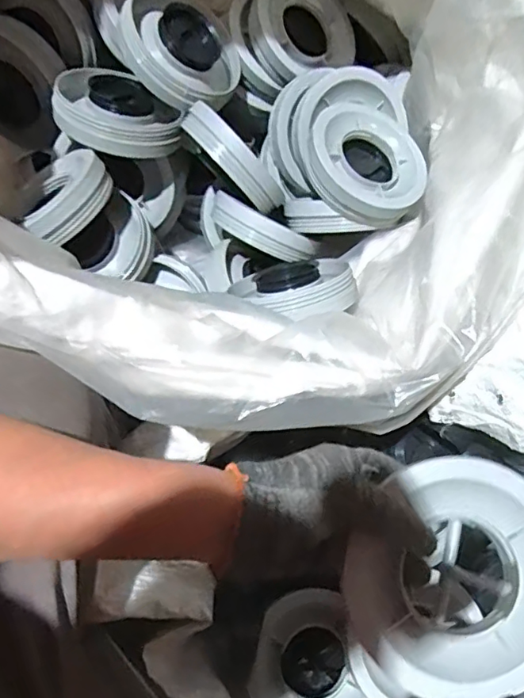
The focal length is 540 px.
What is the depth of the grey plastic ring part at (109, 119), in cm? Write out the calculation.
Edge pixels: (51, 98), (181, 130)
Actual size ≈ 14.3 cm
Size in pixels = √((181 − 51)² + (130 − 98)²) = 134 px
Distance from the camera = focal length × actual size ÷ size in pixels = 540 × 14.3 ÷ 134 = 57.6 cm
